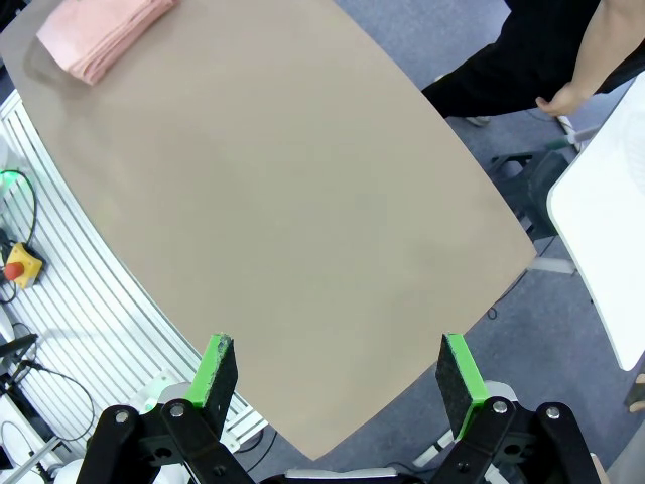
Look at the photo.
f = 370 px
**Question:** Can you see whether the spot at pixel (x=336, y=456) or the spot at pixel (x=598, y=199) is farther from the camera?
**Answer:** Of the spot at pixel (x=336, y=456) and the spot at pixel (x=598, y=199), the one sitting further away is the spot at pixel (x=336, y=456).

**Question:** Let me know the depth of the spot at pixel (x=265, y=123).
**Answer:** The estimated depth of the spot at pixel (x=265, y=123) from the camera is 0.59m.

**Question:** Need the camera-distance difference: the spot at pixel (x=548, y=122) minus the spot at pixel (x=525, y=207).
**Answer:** The depth of the spot at pixel (x=548, y=122) exceeds that of the spot at pixel (x=525, y=207) by 0.42m.

